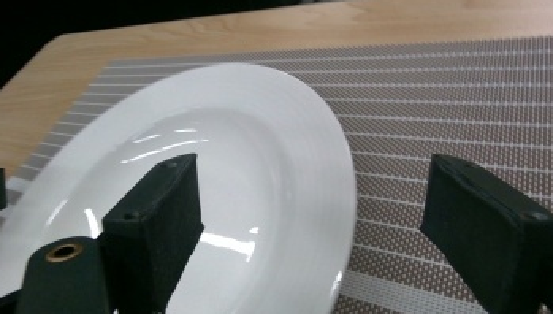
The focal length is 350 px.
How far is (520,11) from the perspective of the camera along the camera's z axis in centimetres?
20.3

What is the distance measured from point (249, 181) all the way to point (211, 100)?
5.8cm

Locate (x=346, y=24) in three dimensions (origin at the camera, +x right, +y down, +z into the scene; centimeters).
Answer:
(5.3, -10.1, 26.0)

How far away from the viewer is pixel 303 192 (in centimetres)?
14.9

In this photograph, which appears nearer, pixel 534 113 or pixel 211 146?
pixel 534 113

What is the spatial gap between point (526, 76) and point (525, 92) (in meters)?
0.011

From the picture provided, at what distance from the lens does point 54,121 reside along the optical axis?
345 mm

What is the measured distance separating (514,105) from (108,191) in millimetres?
239

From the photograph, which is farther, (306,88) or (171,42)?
(171,42)

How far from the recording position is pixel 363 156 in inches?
7.33

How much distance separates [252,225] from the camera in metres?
0.177

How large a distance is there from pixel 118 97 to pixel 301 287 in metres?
0.274

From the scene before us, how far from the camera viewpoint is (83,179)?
22.0 cm

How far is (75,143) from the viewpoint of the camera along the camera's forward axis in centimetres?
23.3

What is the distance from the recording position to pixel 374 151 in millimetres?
185

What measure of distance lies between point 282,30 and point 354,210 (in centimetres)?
20.4

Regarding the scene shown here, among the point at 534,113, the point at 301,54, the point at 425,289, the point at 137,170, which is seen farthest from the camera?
the point at 301,54

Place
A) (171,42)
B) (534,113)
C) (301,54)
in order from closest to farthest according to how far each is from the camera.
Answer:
(534,113) → (301,54) → (171,42)

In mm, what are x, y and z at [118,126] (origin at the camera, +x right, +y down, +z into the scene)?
(-105, -21, 231)

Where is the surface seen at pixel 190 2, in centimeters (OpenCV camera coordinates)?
(-32.2, -58.2, 129.8)

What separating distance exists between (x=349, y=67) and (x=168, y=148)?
0.430ft

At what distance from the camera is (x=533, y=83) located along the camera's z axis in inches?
6.81

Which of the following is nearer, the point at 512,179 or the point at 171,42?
the point at 512,179
